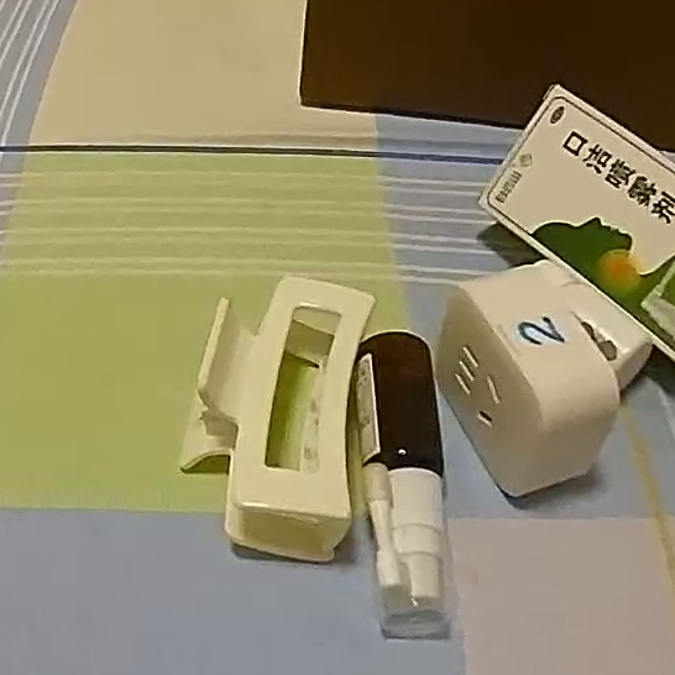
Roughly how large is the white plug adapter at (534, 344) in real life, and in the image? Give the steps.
Real size: about 6.0 cm
Endpoints: (493, 274), (598, 454)
Size in the image = sqrt((598 - 493)^2 + (454 - 274)^2) = 208 px
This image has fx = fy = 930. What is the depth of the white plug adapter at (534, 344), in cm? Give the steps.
Distance = focal length * real size / size in the image = 930 * 6.0 / 208 = 26.8 cm
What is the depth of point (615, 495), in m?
0.281
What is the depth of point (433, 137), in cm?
37.6
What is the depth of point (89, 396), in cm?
28.7
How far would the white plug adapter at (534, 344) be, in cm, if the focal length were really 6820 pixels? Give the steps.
Distance = focal length * real size / size in the image = 6820 * 6.0 / 208 = 196.7 cm
